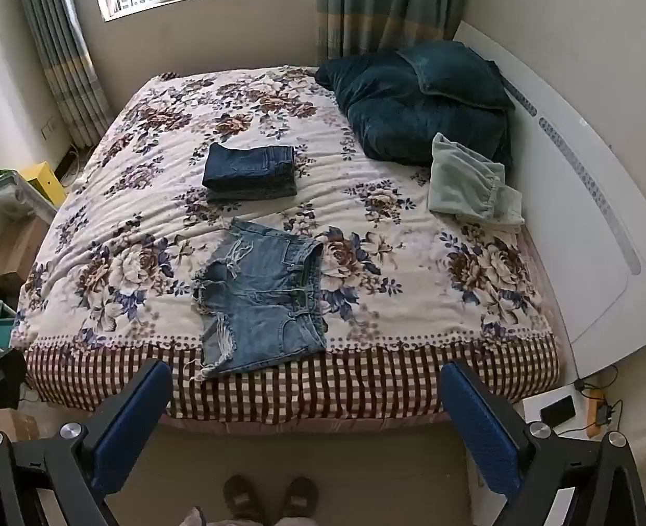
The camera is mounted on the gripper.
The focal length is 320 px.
Would you say the surface at (83, 222) or the surface at (302, 88) is farther from the camera?
the surface at (302, 88)
how far is it the surface at (263, 213) to the surface at (413, 237)
In cm, please. A rough figure will do.
48 cm
What depth does the camera see the surface at (271, 111) at (cm)? A rough figure will do.
134 cm
Compute the depth of the surface at (263, 213) in camera coordinates. In cm, please. A rough figure will do.
100 cm
